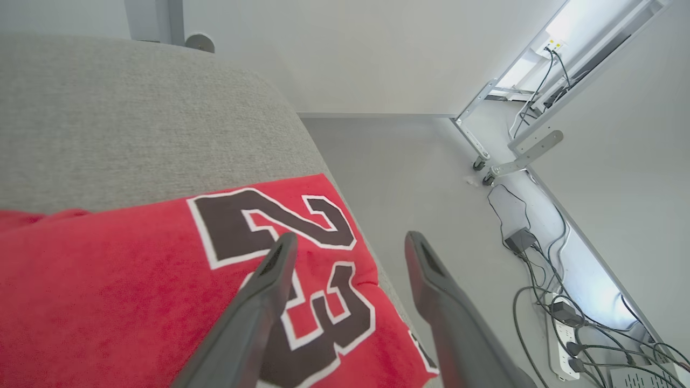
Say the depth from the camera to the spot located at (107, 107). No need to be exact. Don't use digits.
twenty-one centimetres
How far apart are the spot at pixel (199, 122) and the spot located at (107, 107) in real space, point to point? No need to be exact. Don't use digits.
seven centimetres
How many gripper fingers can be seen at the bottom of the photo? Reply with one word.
Two
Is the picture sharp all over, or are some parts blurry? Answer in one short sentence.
The picture is a little soft, and the gripper fingers close to the camera look blurry.
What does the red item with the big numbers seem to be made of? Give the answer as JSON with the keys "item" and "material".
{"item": "red item with big numbers", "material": "fabric"}
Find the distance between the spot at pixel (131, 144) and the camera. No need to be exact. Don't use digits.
twenty centimetres
